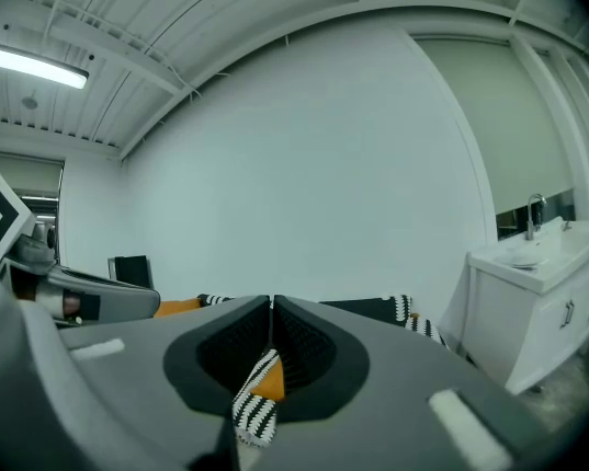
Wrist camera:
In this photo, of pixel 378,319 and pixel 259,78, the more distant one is pixel 259,78.
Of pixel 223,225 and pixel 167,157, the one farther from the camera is pixel 167,157.
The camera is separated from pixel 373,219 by 828mm.
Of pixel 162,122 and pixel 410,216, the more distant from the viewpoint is pixel 162,122.
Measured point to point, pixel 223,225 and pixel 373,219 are 993mm apart.
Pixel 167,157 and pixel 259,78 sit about 1292mm from each other.
